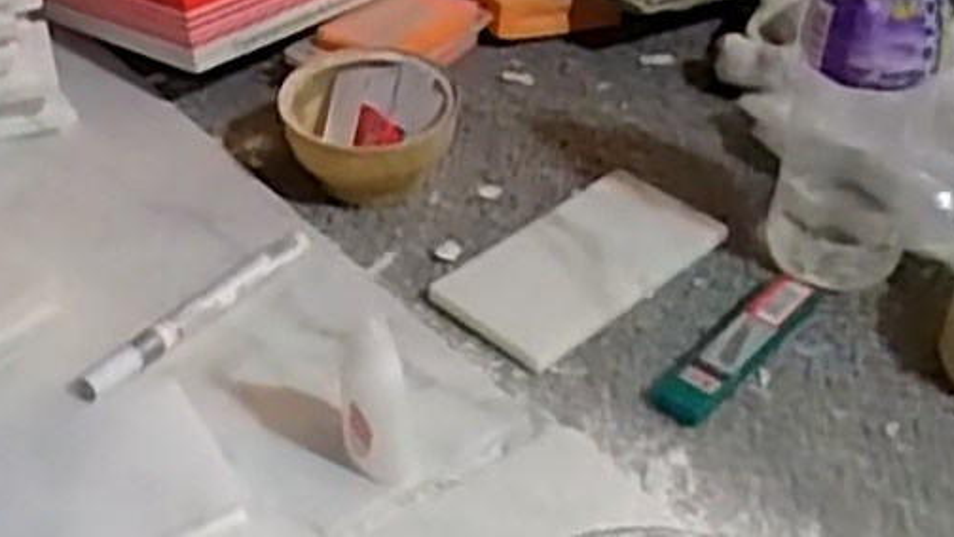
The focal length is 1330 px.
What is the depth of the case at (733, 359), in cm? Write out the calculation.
Opposite edges: (663, 414), (803, 284)
Actual span ≈ 9.2 cm
Span in the image = sqrt((803 - 663)^2 + (414 - 284)^2) = 191 px
Distance = focal length * actual span / span in the image = 1330 * 9.2 / 191 = 64.1 cm
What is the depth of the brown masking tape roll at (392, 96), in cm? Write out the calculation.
Opposite edges: (277, 111), (459, 111)
Actual span ≈ 10.5 cm
Span in the image = 459 - 277 = 182 px
Distance = focal length * actual span / span in the image = 1330 * 10.5 / 182 = 76.7 cm
